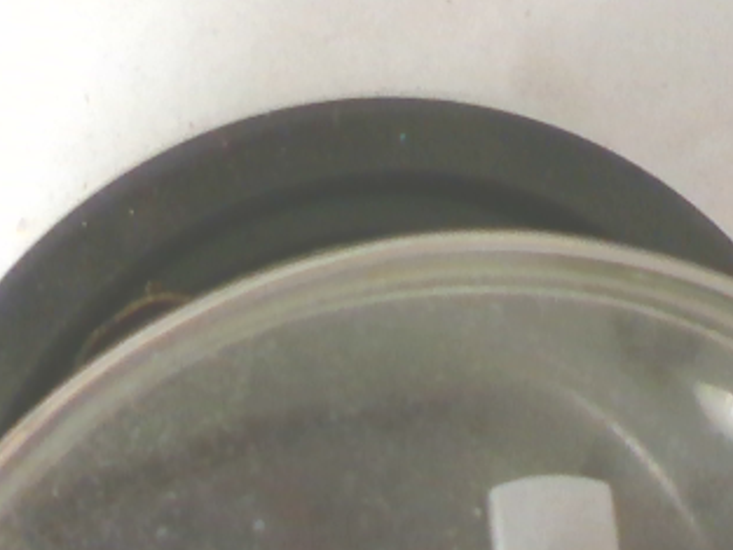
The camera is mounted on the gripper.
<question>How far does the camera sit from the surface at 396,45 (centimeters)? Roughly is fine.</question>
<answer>26cm</answer>
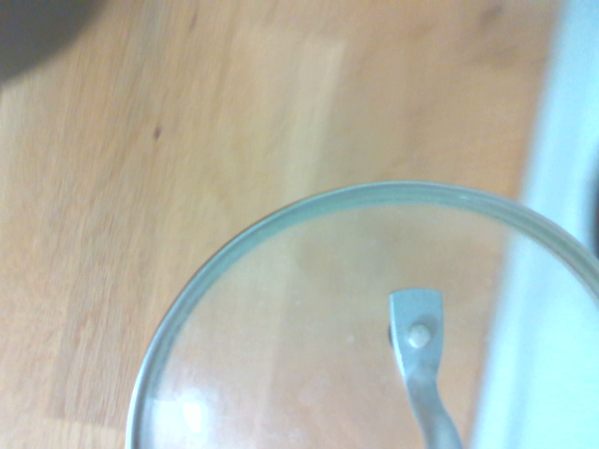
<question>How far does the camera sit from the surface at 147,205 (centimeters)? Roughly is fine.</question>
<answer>30cm</answer>
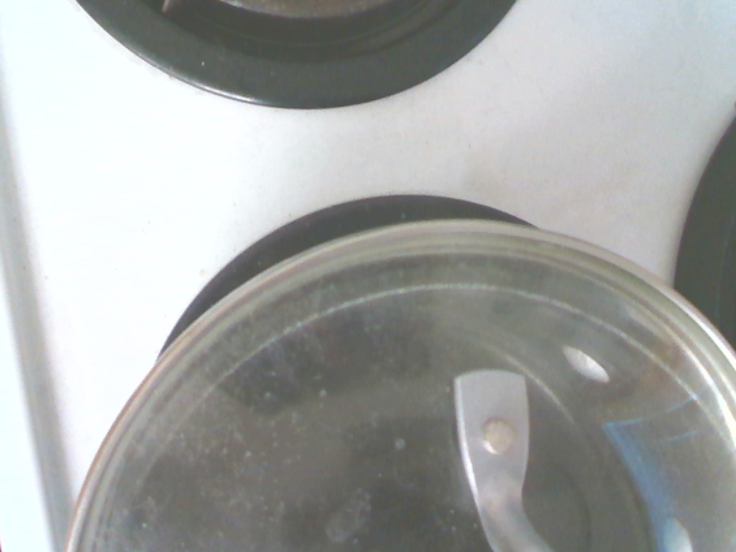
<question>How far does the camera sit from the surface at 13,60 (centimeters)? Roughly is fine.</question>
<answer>25cm</answer>
